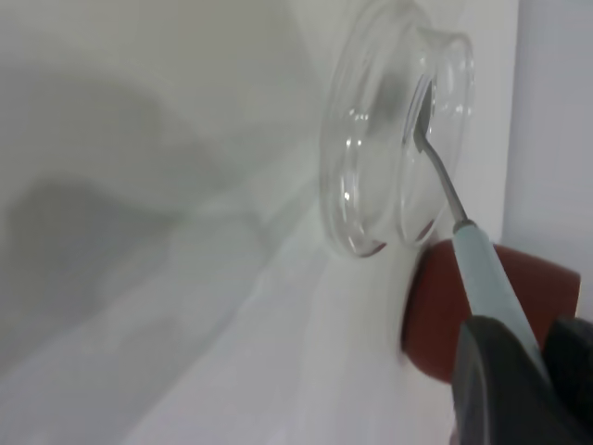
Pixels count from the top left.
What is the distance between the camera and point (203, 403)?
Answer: 5.7 in
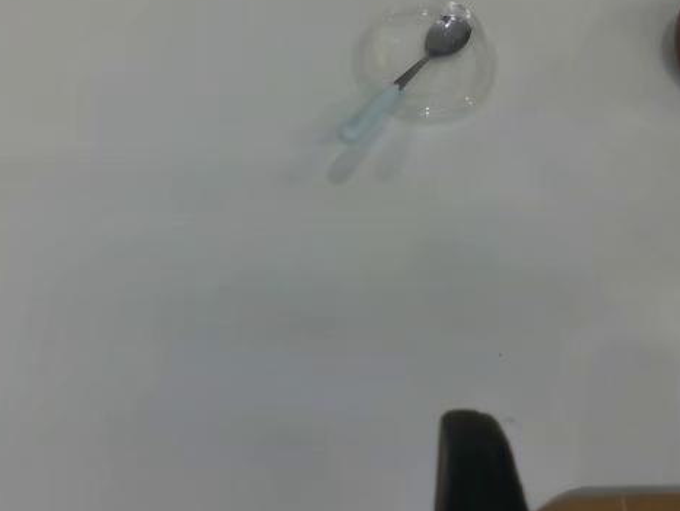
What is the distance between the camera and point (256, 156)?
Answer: 21.5 in
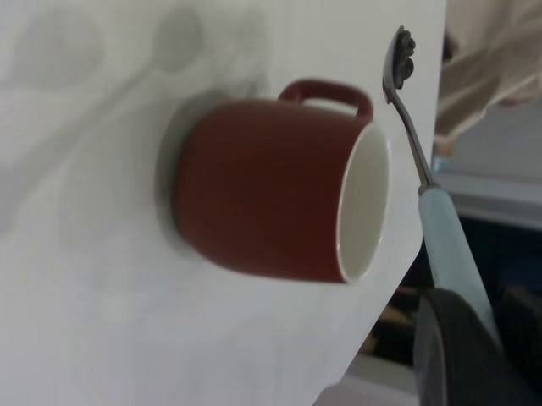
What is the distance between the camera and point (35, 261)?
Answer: 7.7 in
